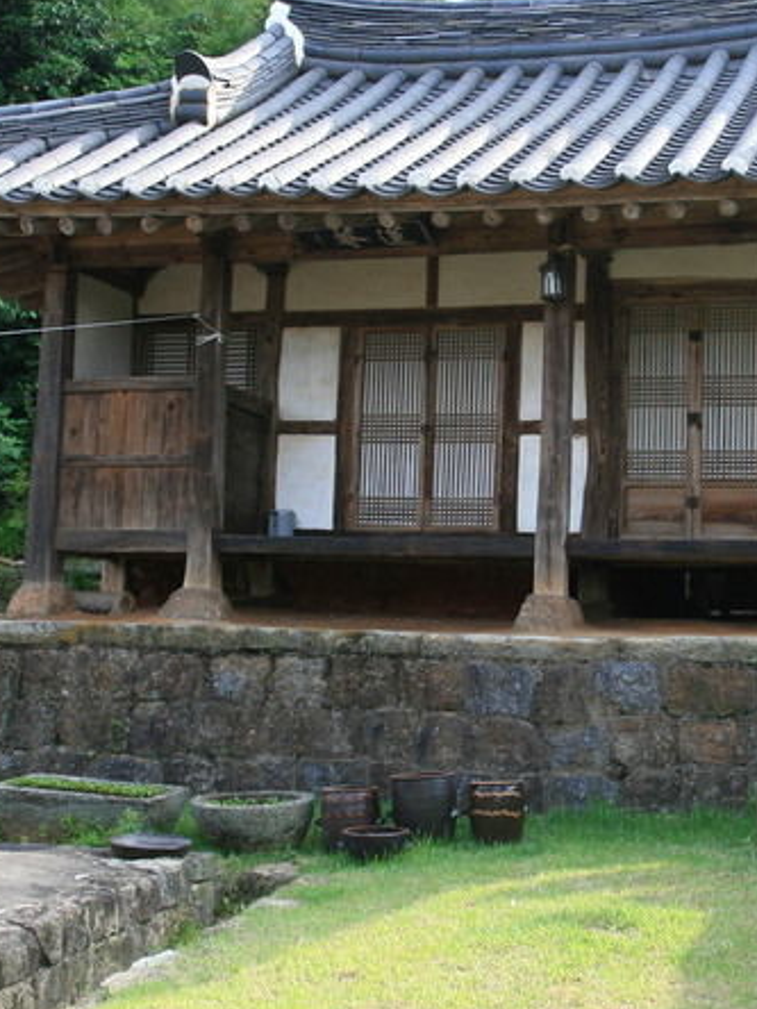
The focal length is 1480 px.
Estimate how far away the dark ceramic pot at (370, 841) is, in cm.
832.0
